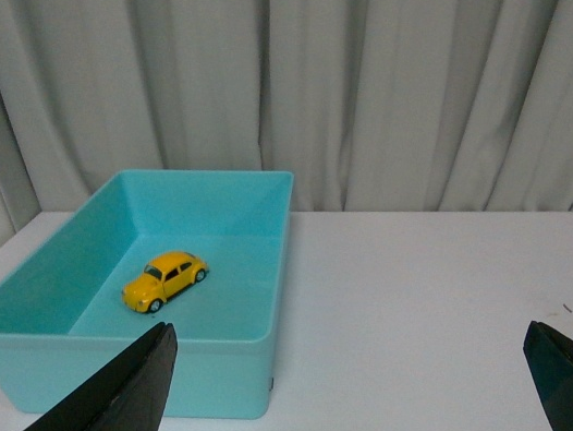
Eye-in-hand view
point [122, 107] distance to camera (cm) = 58.2
3D distance between point [34, 0] and point [306, 315] (cm) = 49.2
range point [122, 107] to point [496, 109] (cm) = 49.7
nearer the camera, point [223, 131] or point [306, 315] = point [306, 315]
spatial distance point [223, 131] to point [170, 54] (cm) = 11.5
